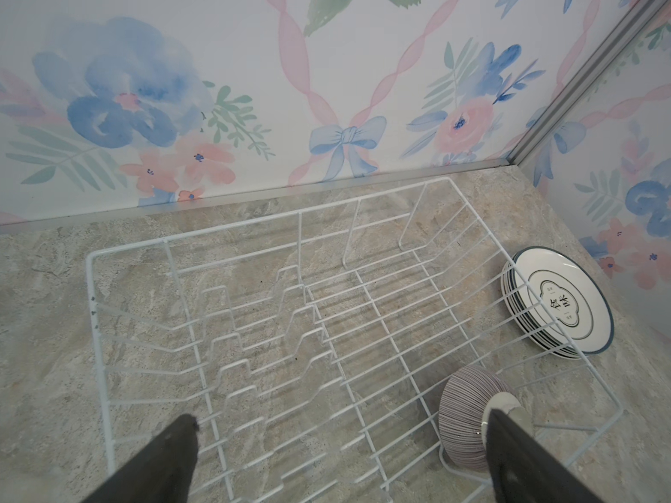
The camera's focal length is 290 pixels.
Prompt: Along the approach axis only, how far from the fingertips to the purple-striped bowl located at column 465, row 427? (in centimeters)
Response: 14.2 cm.

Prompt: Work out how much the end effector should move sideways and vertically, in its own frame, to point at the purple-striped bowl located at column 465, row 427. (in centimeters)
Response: 14.4 cm right; 20.0 cm down.

